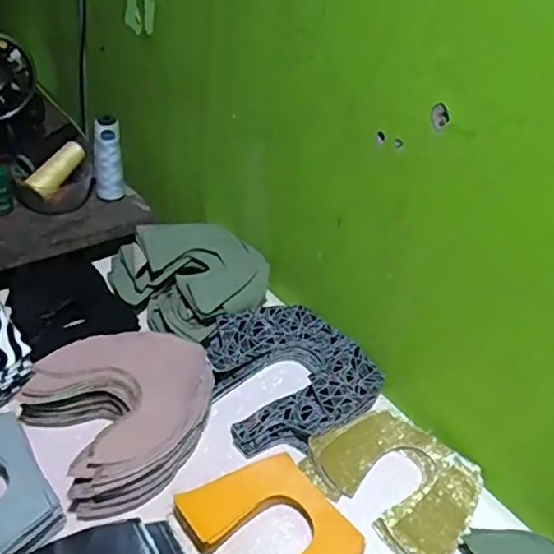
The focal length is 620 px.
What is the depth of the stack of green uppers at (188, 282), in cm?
81.1
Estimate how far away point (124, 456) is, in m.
0.623
